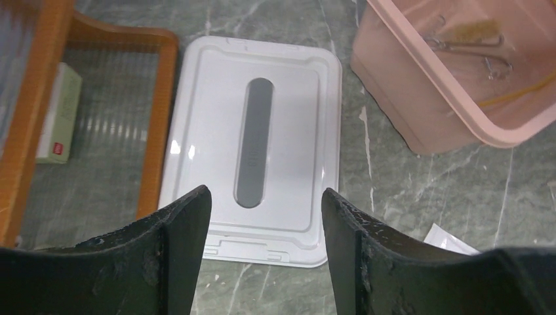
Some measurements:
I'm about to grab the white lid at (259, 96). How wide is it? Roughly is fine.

Approximately 21 centimetres.

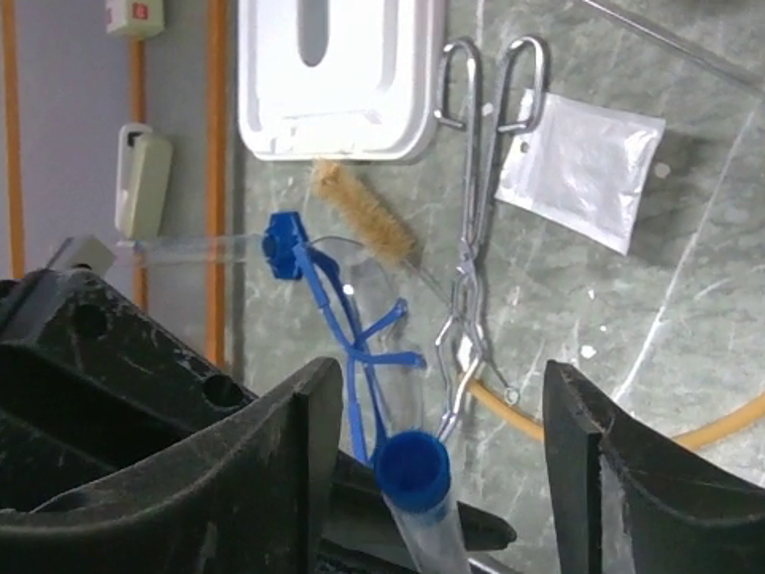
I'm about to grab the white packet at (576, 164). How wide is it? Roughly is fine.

Approximately 6 centimetres.

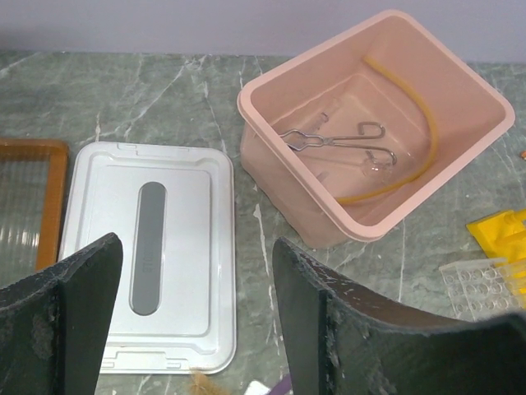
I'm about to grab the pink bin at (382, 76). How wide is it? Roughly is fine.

Approximately 30 centimetres.

